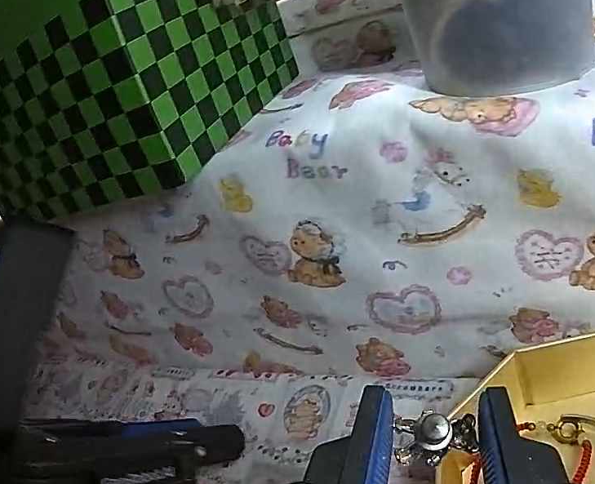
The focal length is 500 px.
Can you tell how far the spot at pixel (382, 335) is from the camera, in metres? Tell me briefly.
Estimated at 0.250 m.
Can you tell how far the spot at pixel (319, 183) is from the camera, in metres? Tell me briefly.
Estimated at 0.212 m.
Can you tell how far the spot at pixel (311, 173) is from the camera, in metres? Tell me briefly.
Estimated at 0.211 m.
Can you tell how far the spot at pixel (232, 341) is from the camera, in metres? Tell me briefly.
Estimated at 0.309 m.
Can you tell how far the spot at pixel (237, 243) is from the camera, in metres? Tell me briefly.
Estimated at 0.250 m.
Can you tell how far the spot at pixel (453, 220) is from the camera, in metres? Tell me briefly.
Estimated at 0.198 m.
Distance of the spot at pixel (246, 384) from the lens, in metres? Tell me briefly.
I'd estimate 0.304 m.
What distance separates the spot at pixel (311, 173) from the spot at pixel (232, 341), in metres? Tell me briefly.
Best guess: 0.141 m.
